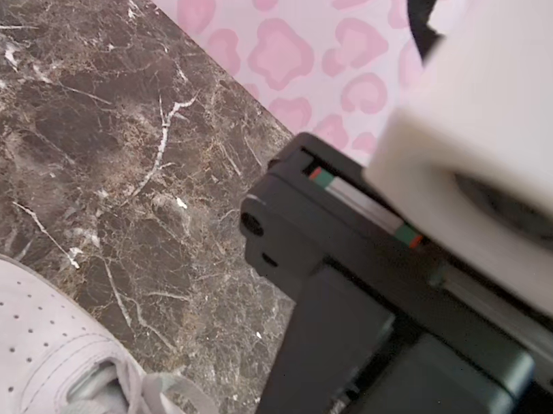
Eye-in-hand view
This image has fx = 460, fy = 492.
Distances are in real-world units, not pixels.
Operator: Now find how far the spot at pixel column 197, row 143 is from the spot at pixel column 307, row 24.
Robot: 28 cm
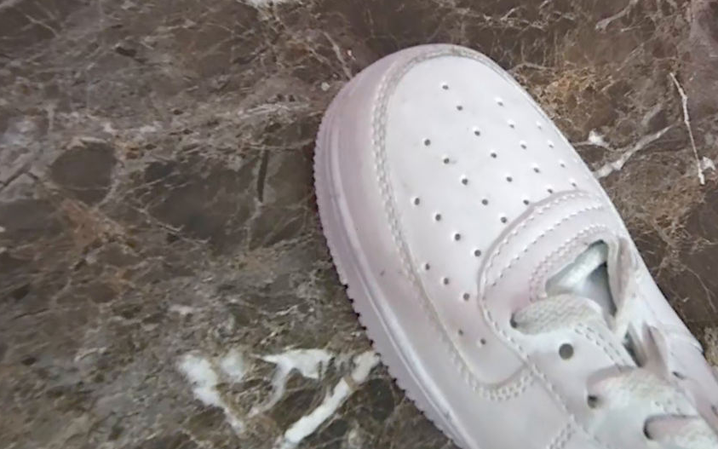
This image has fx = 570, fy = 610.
Operator: Now find how far the spot at pixel column 31, row 108 is from the spot at pixel column 392, row 383.
Robot: 14 cm
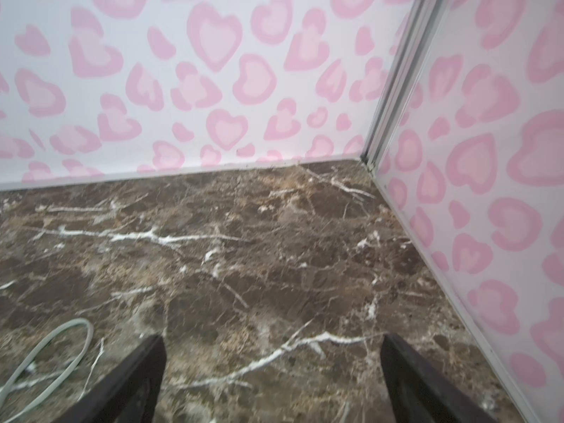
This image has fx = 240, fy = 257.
Operator: Now find how far the spot at pixel column 335, row 241 is from the spot at pixel column 78, row 291.
Robot: 34 cm
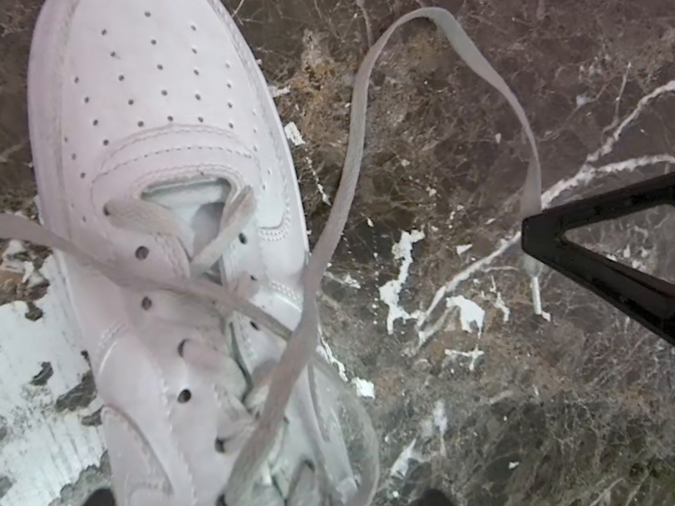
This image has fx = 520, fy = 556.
Operator: Now find how far the spot at pixel column 96, row 312 is from the spot at pixel column 126, row 467.
Robot: 4 cm
